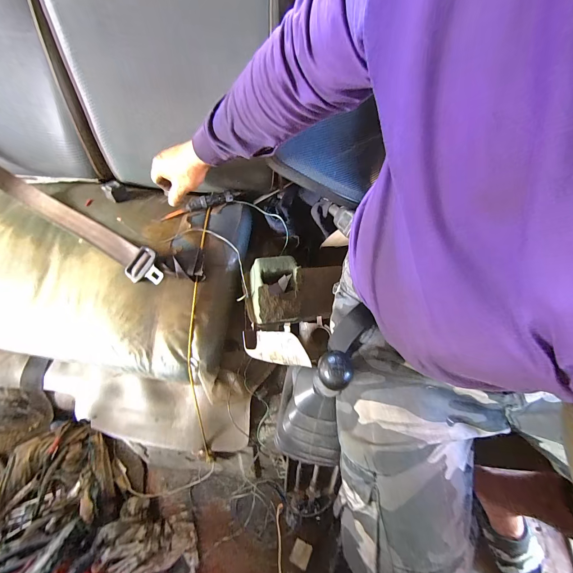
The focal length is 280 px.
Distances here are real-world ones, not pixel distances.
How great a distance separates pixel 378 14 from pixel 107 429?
731 mm

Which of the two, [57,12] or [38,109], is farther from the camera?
[38,109]

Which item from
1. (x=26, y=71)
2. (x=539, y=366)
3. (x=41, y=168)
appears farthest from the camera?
(x=41, y=168)

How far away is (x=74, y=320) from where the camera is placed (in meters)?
0.518

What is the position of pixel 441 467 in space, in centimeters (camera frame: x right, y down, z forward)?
(18.9, 22.3, 34.9)

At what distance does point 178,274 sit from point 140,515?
62.0 cm

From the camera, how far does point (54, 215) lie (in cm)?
57.1

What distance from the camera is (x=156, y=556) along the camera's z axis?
625 mm

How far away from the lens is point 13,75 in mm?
470

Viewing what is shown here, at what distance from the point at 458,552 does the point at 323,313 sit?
40.8cm

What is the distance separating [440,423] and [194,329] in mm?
411

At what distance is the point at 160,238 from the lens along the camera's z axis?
0.562m

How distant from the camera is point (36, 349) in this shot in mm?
526

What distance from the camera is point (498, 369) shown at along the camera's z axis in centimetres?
26.6

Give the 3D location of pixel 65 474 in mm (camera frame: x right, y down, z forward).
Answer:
(-552, 468, 675)

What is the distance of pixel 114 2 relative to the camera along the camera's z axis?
413mm

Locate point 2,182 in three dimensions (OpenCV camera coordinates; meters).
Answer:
(-0.601, -0.218, 0.572)

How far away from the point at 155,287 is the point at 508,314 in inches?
20.31

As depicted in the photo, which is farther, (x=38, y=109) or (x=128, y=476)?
(x=128, y=476)

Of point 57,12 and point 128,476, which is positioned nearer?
point 57,12

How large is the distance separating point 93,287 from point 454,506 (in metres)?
0.653

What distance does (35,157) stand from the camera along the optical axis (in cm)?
57.8

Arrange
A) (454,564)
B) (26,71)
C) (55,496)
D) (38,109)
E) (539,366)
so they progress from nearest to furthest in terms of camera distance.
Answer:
1. (539,366)
2. (454,564)
3. (26,71)
4. (38,109)
5. (55,496)
